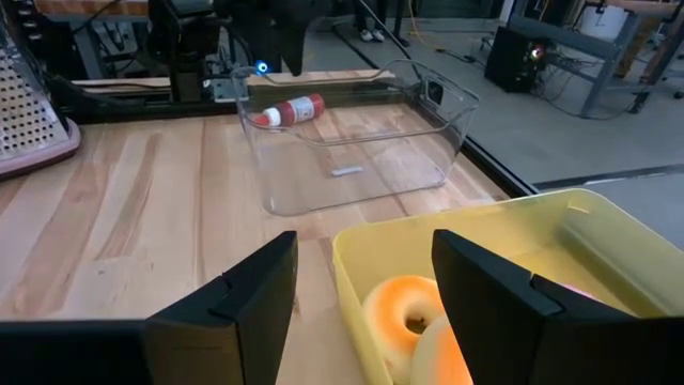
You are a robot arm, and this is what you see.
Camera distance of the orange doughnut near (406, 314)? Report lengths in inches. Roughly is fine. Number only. 10
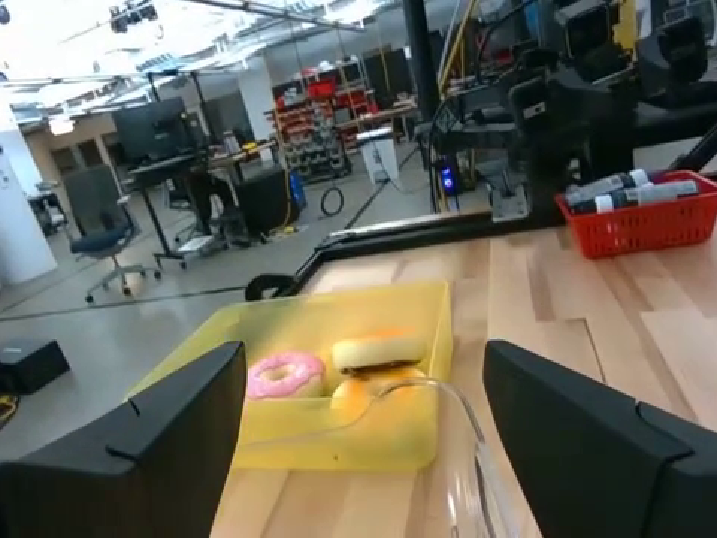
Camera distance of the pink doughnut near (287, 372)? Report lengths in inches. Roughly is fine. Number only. 18
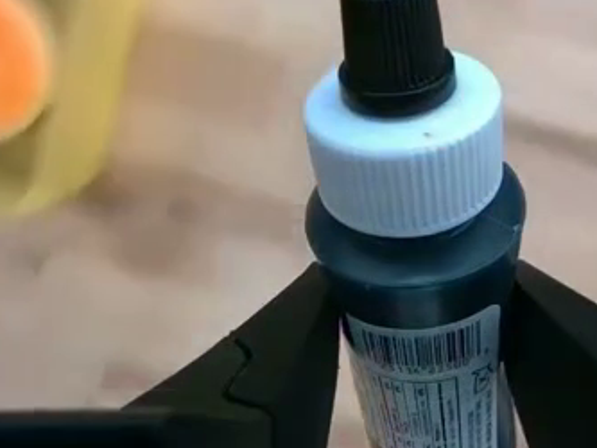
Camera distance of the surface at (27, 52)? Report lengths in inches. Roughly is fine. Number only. 11
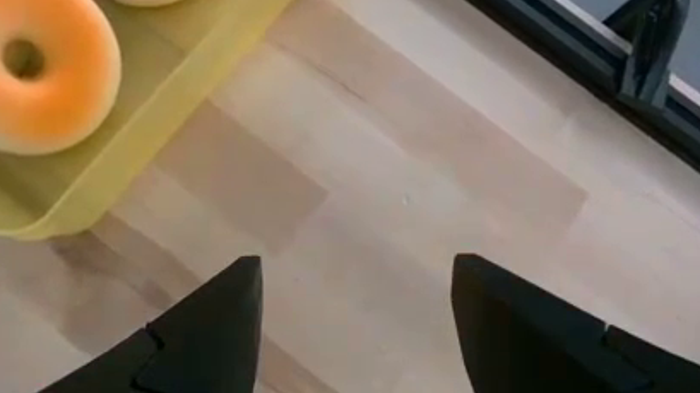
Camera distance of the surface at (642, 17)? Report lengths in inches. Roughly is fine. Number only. 13
